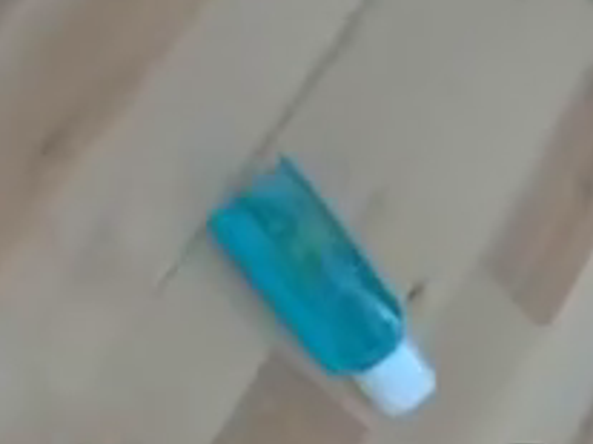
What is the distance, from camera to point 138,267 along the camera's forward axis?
0.292 meters

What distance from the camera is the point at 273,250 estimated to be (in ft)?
0.970

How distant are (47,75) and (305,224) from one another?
0.093 m

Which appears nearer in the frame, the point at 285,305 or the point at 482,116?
the point at 285,305

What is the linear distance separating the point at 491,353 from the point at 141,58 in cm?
16.5

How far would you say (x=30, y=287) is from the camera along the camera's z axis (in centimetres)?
27.6

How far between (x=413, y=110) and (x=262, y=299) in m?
0.093

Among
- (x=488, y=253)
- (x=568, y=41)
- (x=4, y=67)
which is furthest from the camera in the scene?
(x=568, y=41)

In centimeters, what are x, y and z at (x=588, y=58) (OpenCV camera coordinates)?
(11.7, -6.5, 38.9)

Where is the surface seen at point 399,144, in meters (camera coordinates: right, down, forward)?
(0.036, -0.027, 0.342)

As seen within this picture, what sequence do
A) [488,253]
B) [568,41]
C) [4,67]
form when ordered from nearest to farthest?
[4,67] < [488,253] < [568,41]

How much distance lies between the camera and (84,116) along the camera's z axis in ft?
0.957

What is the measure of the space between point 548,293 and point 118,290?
0.171 metres

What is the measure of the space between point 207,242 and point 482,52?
13.6 cm

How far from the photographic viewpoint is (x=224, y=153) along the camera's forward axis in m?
0.311

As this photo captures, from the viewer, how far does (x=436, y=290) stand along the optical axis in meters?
0.341

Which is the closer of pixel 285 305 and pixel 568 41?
pixel 285 305

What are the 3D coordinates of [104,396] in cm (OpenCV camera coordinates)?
(-6.0, 5.4, 28.1)

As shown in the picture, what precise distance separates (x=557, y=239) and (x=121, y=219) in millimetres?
175

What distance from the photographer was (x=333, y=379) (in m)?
0.317

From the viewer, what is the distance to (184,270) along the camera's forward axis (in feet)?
0.981

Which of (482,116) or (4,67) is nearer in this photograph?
(4,67)

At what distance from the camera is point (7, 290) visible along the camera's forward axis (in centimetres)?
27.3
